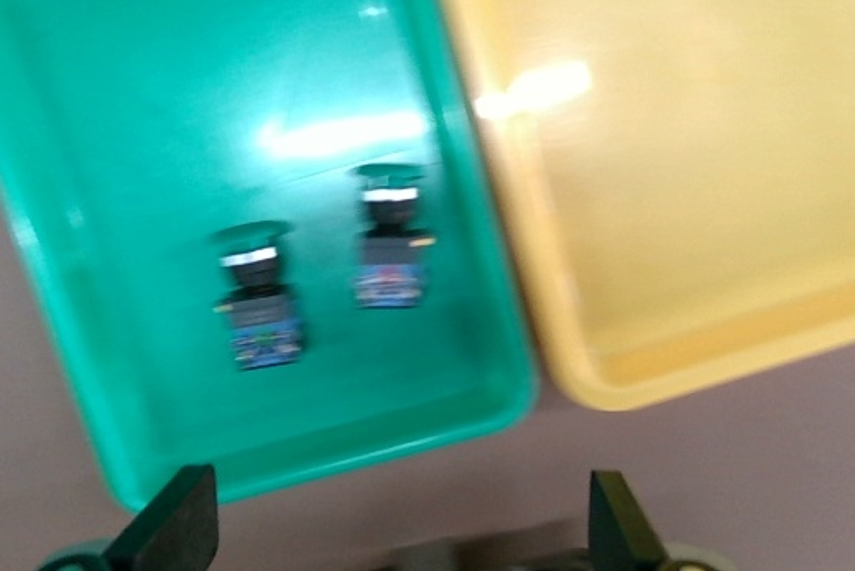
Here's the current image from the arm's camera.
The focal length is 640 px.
**Question:** How far vertically does the green tray seen at (186, 41) sit from the gripper's forward line, in the gripper's own frame in cm? Count down as positive.
**Answer:** -15.5

**Question:** What direction, left or right, puts the gripper in line with the yellow tray seen at (712, 46)?
**Answer:** right

**Question:** How far left or right should I steer the arm to line up with the green tray seen at (186, 41) in cm? Use signs: + is left.
**Answer:** 13.4

**Question:** Along the gripper's axis, how far is the green tray seen at (186, 41) ahead of the jaws in cm?
**Answer:** 20.8

**Question:** wrist camera vertical offset from the tool axis to the yellow tray seen at (712, 46)
In cm, please. Positive means down.
**Answer:** -15.4

**Question:** What's the forward offset of the yellow tray seen at (712, 46) from the fingertips along the tool axis in cm?
**Answer:** 21.6

